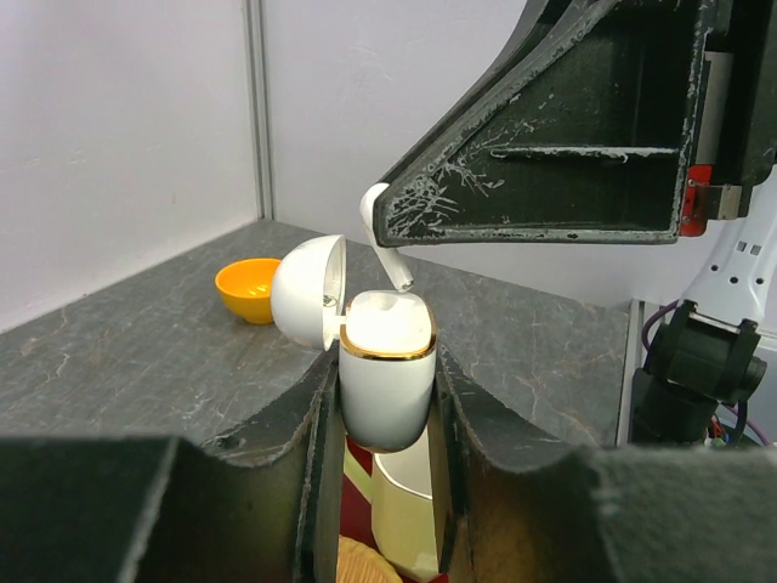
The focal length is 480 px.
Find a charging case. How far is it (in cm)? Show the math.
Pixel: (386, 330)
Endpoints: (303, 242), (424, 424)
Apparent size = sqrt((424 - 303)**2 + (424 - 242)**2) = 219 px
Real size ~ 5.5 cm
Depth = focal length * real size / apparent size = 480 * 5.5 / 219 = 12.1 cm
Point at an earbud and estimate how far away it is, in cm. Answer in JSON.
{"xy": [392, 261], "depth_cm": 13.4}
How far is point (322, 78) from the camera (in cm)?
84.3
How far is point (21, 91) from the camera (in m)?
0.568
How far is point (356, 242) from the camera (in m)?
0.900
